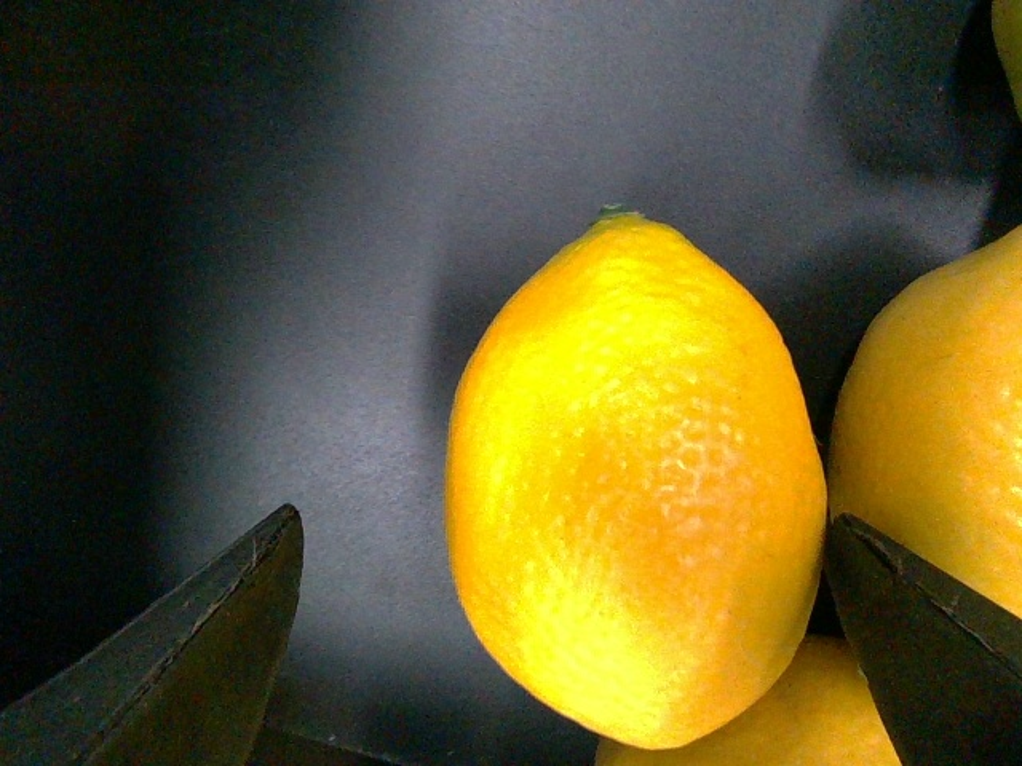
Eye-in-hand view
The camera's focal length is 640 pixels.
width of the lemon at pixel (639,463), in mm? 67mm.
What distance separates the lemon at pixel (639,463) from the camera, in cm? 8.1cm.
